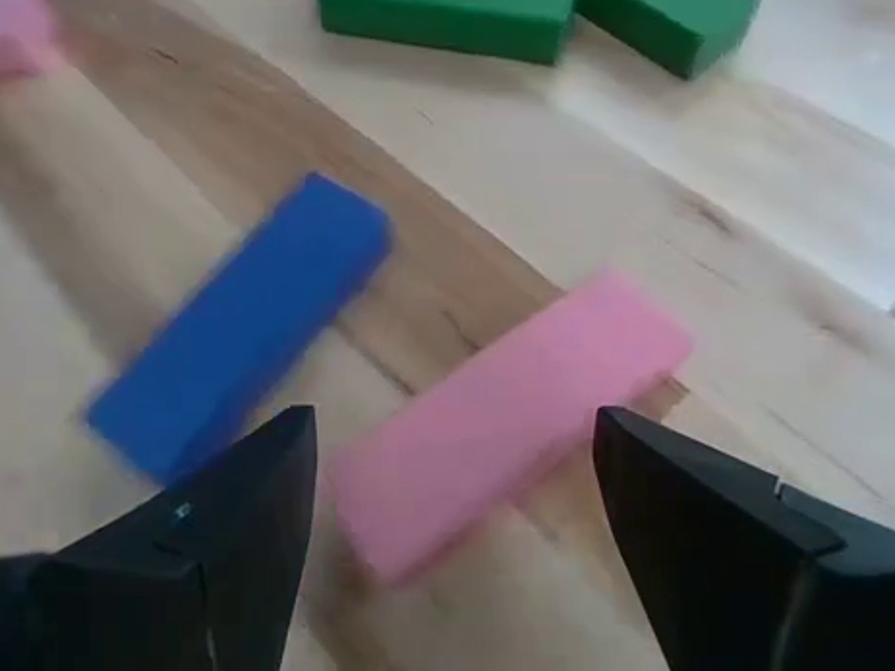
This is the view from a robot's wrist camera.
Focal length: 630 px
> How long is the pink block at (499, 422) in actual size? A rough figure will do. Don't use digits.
Eight centimetres.
